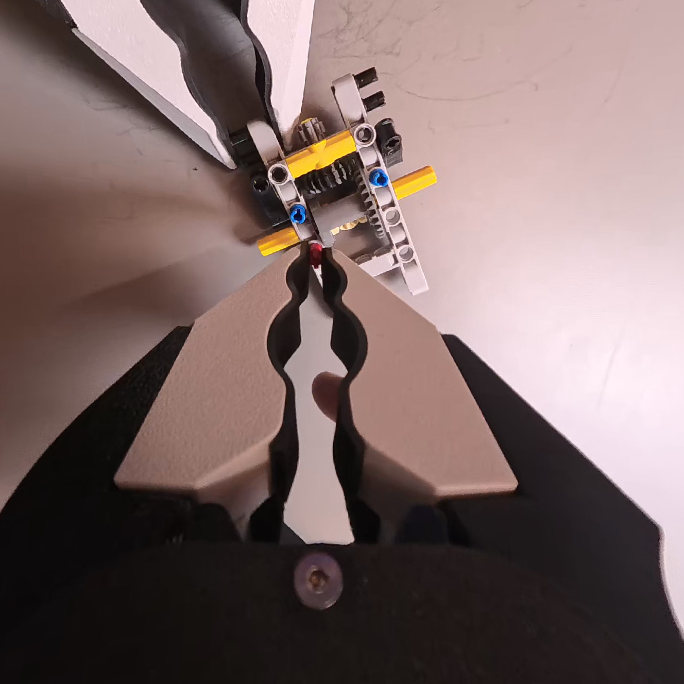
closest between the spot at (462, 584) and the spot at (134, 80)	spot at (462, 584)
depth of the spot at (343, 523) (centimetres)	21.6
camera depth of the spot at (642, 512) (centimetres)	23.9
